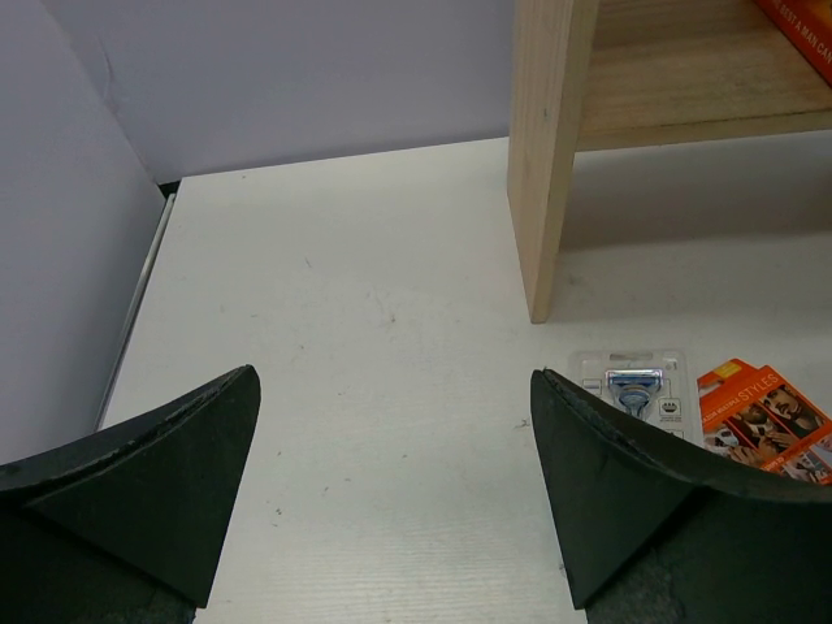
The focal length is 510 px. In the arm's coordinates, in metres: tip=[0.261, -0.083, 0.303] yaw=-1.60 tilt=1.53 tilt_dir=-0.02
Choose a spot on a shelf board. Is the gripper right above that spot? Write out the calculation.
Shelf board: pixel (683, 70)
Spot straight below the gripper: (447, 574)
Error right in the image ~ 0.188 m
Error up in the image ~ 0.290 m
Image right, in the arm's axes = (cos(yaw), sin(yaw)) = (cos(-1.60), sin(-1.60)) = (-0.029, -1.000)
Image up, in the arm's axes = (-sin(yaw), cos(yaw)) = (1.000, -0.029)
Move = error right * image right + error up * image up = 0.188 * (-0.029, -1.000) + 0.290 * (1.000, -0.029) = (0.285, -0.196) m
Target = tip + move = (0.261, -0.083) + (0.285, -0.196) = (0.546, -0.279) m
Distance to move = sqrt(0.285**2 + (-0.196)**2) = 0.346 m
Lined up (within 0.02 m)? 0.346 >= 0.02, so no
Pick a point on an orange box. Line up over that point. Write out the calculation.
Orange box: pixel (804, 20)
Spot straight below the gripper: (447, 574)
Error right in the image ~ 0.269 m
Error up in the image ~ 0.311 m
Image right, in the arm's axes = (cos(yaw), sin(yaw)) = (cos(-1.60), sin(-1.60)) = (-0.029, -1.000)
Image up, in the arm's axes = (-sin(yaw), cos(yaw)) = (1.000, -0.029)
Move = error right * image right + error up * image up = 0.269 * (-0.029, -1.000) + 0.311 * (1.000, -0.029) = (0.303, -0.278) m
Target = tip + move = (0.261, -0.083) + (0.303, -0.278) = (0.564, -0.361) m
Distance to move = sqrt(0.303**2 + (-0.278)**2) = 0.411 m
Already lined up (within 0.02 m)? 0.411 >= 0.02, so no
